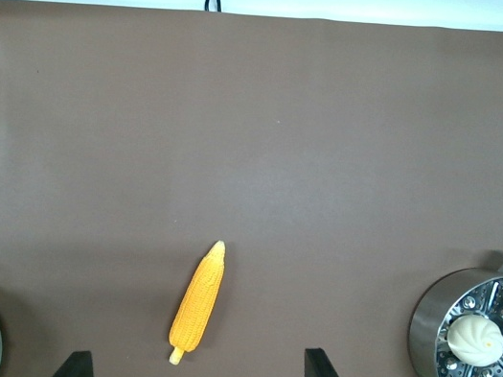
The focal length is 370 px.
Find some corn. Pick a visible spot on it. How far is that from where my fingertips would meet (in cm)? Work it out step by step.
Where the fingertips would meet: at (200, 355), depth ≈ 16.4 cm
Corn: at (189, 324), depth ≈ 57.7 cm
Forward = object depth − fingertip depth = 57.7 − 16.4 = 41.3 cm
Right of the fingertips ≈ -4.4 cm
Down from the fingertips ≈ 10.3 cm
Distance = √(forward² + right² + down²) = √(41.3² + (-4.4)² + 10.3²) = 42.8 cm
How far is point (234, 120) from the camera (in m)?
0.607
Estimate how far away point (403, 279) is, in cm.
61.2
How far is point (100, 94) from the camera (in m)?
0.606
